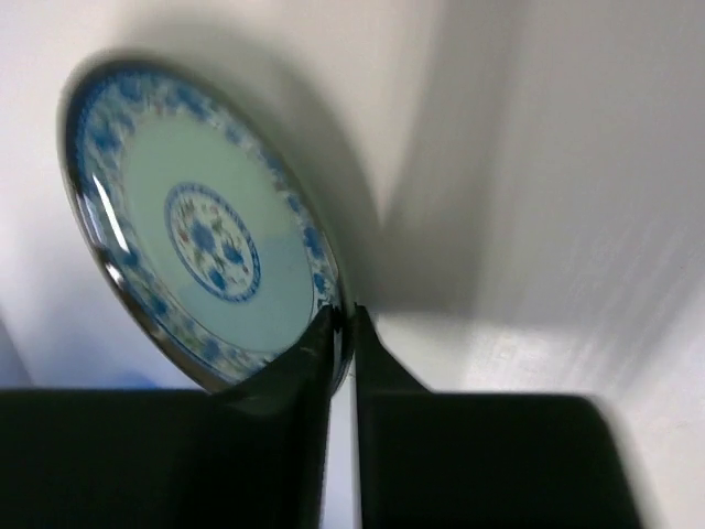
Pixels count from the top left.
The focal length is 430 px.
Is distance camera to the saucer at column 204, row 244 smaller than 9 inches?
yes
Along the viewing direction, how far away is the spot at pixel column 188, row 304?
7.7 inches
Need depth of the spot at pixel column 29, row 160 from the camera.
9.3 inches
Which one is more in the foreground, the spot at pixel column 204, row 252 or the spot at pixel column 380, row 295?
the spot at pixel column 380, row 295
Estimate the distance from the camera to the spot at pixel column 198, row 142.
5.8 inches
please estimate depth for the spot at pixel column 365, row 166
5.0 inches
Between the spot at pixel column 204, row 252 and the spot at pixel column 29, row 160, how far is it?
5.7 inches
